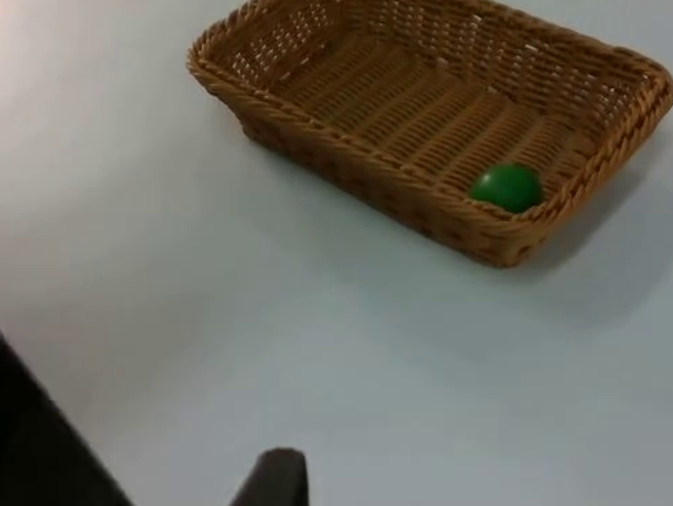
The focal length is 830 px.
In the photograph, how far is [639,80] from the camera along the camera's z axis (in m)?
0.549

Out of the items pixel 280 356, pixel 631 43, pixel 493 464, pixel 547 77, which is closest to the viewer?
pixel 493 464

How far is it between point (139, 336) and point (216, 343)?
47 millimetres

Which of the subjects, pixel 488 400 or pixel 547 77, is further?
pixel 547 77

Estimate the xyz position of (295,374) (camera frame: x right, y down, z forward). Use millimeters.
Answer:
(-23, 69, 470)

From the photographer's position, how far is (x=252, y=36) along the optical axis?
2.033 feet

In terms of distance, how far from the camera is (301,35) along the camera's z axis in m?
0.654

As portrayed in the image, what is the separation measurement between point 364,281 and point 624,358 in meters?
0.157

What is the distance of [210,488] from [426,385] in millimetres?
128

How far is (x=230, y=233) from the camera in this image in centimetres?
55.3

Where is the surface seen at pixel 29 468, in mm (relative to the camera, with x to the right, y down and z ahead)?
(-471, 331, 1290)

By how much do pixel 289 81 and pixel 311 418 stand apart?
0.296 m

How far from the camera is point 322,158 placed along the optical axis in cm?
55.2

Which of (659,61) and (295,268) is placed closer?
(295,268)

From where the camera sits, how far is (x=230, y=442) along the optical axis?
443 mm

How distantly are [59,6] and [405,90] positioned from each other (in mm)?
344

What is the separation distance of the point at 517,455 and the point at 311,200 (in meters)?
0.229

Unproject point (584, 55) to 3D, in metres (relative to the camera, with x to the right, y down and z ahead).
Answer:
(0.166, -0.132, 0.569)

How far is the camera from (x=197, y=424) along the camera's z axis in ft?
1.486

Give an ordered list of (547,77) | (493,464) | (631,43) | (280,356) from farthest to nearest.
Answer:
1. (631,43)
2. (547,77)
3. (280,356)
4. (493,464)

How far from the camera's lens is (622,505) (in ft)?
1.327

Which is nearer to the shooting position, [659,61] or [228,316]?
[228,316]

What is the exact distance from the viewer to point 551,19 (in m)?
0.701
